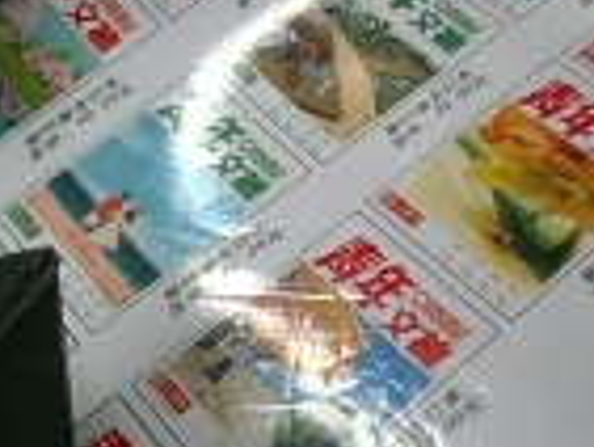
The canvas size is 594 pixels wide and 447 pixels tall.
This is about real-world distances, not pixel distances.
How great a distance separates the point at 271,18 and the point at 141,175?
3.2 centimetres

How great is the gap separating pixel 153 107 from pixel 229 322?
37 mm

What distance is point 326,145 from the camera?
122 millimetres

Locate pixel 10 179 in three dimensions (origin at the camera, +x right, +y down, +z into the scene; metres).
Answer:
(-0.039, -0.006, 0.126)

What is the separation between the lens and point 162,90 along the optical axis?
132mm

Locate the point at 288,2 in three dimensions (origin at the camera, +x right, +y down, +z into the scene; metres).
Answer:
(-0.001, -0.033, 0.139)

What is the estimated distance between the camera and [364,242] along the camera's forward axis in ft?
0.366

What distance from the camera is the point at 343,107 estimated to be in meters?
0.125

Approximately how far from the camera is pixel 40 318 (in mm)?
81

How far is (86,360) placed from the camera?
108 millimetres

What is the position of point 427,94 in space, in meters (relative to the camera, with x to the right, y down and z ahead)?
(0.018, -0.017, 0.124)

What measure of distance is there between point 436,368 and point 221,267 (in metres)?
0.030

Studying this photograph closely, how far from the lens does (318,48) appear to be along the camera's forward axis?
13.2cm

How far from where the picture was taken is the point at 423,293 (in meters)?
0.106

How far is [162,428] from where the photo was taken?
0.332ft
